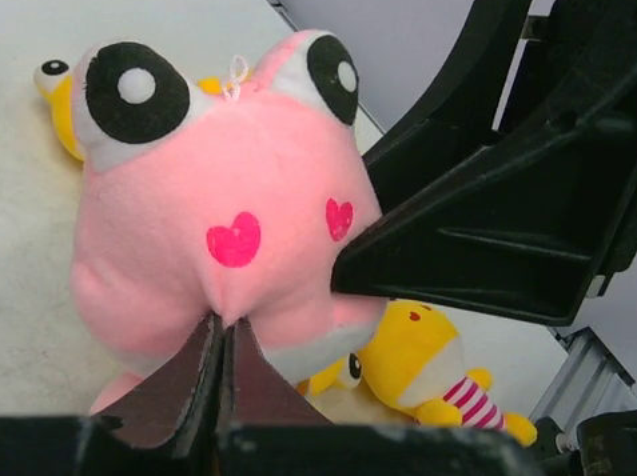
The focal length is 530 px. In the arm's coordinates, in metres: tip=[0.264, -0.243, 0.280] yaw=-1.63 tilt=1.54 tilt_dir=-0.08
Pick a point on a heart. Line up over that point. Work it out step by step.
Heart: pixel (234, 244)
Going straight down, the gripper lands at: (230, 323)
Gap right in the picture ≈ -0.008 m
Gap up in the picture ≈ 0.012 m
Picture right, in the arm's axes = (cos(yaw), sin(yaw)) = (cos(-1.63), sin(-1.63)) = (-0.059, -0.998)
Picture up, in the arm's axes = (-sin(yaw), cos(yaw)) = (0.998, -0.059)
Move = gap right · picture right + gap up · picture up = -0.008 · (-0.059, -0.998) + 0.012 · (0.998, -0.059) = (0.012, 0.007) m
Target = tip + move = (0.264, -0.243) + (0.012, 0.007) = (0.276, -0.236) m
Distance to move = √(0.012² + 0.007²) = 0.014 m
Already lined up (within 0.02 m)? 0.014 < 0.02, so yes
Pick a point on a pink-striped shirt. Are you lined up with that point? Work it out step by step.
Pink-striped shirt: pixel (466, 396)
Going straight down, the gripper lands at: (230, 323)
Gap right in the picture ≈ 0.309 m
Gap up in the picture ≈ 0.108 m, after correcting for the viewing angle (in raw pixels, the point is below the landing spot)
Picture right, in the arm's axes = (cos(yaw), sin(yaw)) = (cos(-1.63), sin(-1.63)) = (-0.059, -0.998)
Picture up, in the arm's axes = (-sin(yaw), cos(yaw)) = (0.998, -0.059)
Move = gap right · picture right + gap up · picture up = 0.309 · (-0.059, -0.998) + 0.108 · (0.998, -0.059) = (0.090, -0.315) m
Target = tip + move = (0.264, -0.243) + (0.090, -0.315) = (0.354, -0.558) m
Distance to move = √(0.090² + (-0.315)²) = 0.328 m
Lined up (within 0.02 m)? 0.328 ≥ 0.02, so no
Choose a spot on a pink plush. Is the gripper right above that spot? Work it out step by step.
Pink plush: pixel (226, 200)
Going straight down, the gripper lands at: (230, 323)
Gap right in the picture ≈ -0.012 m
Gap up in the picture ≈ 0.021 m
Picture right, in the arm's axes = (cos(yaw), sin(yaw)) = (cos(-1.63), sin(-1.63)) = (-0.059, -0.998)
Picture up, in the arm's axes = (-sin(yaw), cos(yaw)) = (0.998, -0.059)
Move = gap right · picture right + gap up · picture up = -0.012 · (-0.059, -0.998) + 0.021 · (0.998, -0.059) = (0.022, 0.011) m
Target = tip + move = (0.264, -0.243) + (0.022, 0.011) = (0.286, -0.232) m
Distance to move = √(0.022² + 0.011²) = 0.025 m
Lined up (within 0.02 m)? 0.025 ≥ 0.02, so no
